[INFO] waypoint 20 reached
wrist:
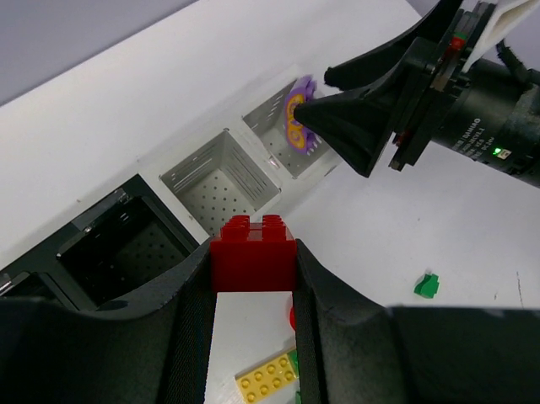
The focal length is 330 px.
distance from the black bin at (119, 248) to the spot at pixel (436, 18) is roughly 348 mm
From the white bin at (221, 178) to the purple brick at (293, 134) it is 131 mm.
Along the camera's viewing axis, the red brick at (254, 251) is 121 mm out.
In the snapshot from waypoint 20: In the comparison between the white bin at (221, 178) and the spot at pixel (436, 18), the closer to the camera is the spot at pixel (436, 18).
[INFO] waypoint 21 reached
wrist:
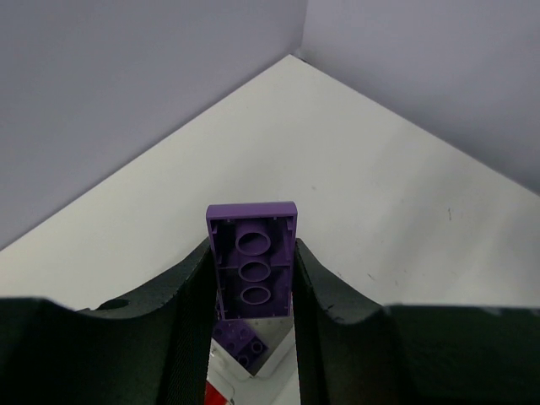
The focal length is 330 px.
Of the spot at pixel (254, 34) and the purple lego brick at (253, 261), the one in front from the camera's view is the purple lego brick at (253, 261).
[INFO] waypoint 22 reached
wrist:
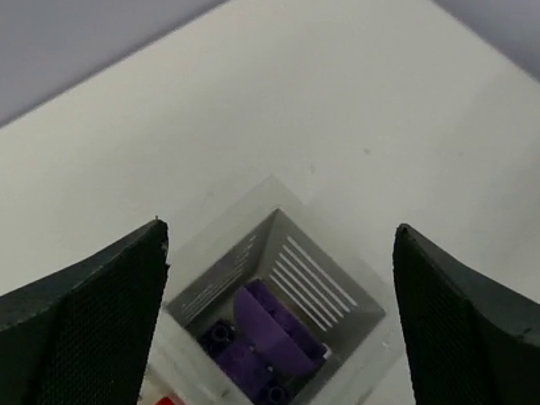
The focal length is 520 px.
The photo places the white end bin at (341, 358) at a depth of 250 mm.
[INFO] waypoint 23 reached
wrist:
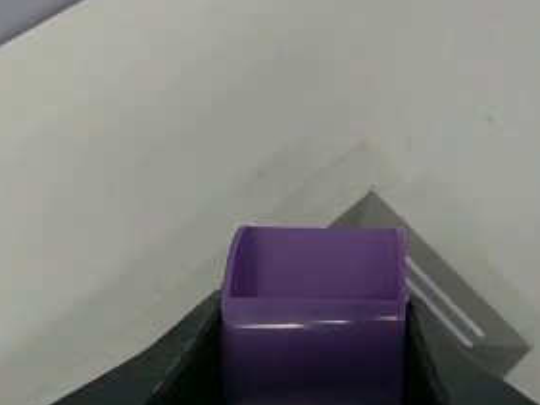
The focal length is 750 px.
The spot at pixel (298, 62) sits 436 mm from the camera.
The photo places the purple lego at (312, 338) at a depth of 124 mm.
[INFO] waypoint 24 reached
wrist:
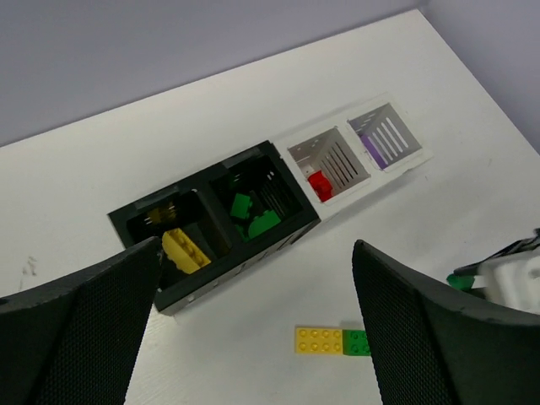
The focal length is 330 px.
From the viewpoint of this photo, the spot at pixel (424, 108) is 626 mm away.
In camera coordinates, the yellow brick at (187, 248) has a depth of 406 mm.
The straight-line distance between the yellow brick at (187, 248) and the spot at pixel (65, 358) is 331 mm.
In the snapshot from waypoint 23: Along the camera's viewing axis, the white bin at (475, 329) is 257 mm out.
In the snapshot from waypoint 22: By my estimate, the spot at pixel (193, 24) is 478 mm from the camera.
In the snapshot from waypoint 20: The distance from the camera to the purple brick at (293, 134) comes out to 295 mm.
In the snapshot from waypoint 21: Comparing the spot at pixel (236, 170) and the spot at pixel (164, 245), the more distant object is the spot at pixel (236, 170).
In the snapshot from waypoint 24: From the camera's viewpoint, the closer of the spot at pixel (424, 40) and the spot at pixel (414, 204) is the spot at pixel (414, 204).
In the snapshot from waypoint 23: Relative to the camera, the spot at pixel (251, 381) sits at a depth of 127 mm.
